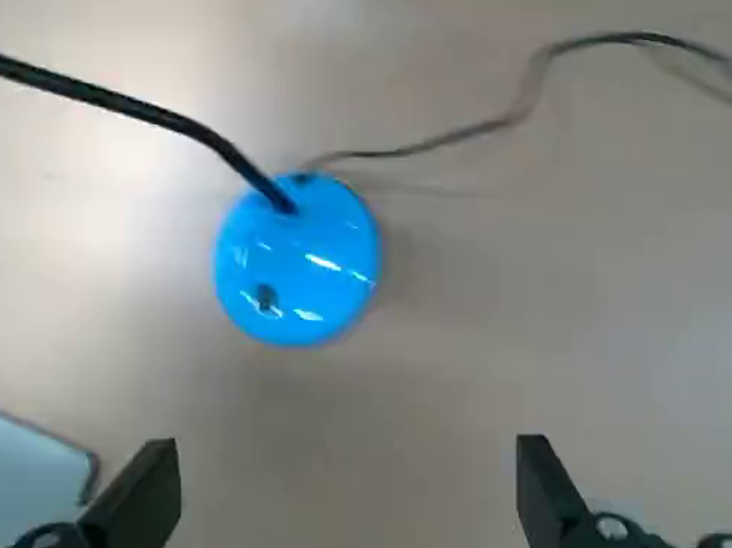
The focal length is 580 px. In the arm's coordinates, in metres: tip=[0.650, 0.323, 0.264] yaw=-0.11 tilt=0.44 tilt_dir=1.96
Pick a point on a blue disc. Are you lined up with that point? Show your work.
Blue disc: at (295, 274)
Spot straight below the gripper: (454, 414)
Error right in the picture ≈ -0.109 m
Error up in the picture ≈ 0.099 m
Picture right, in the arm's axes = (cos(yaw), sin(yaw)) = (cos(-0.11), sin(-0.11)) = (0.994, -0.110)
Picture up, in the arm's axes = (-sin(yaw), cos(yaw)) = (0.110, 0.994)
Move = error right * picture right + error up * picture up = -0.109 * (0.994, -0.110) + 0.099 * (0.110, 0.994) = (-0.097, 0.110) m
Target = tip + move = (0.650, 0.323) + (-0.097, 0.110) = (0.553, 0.433) m
Length of the move = sqrt((-0.097)^2 + 0.110^2) = 0.147 m
Lined up (within 0.02 m)? 0.147 >= 0.02, so no
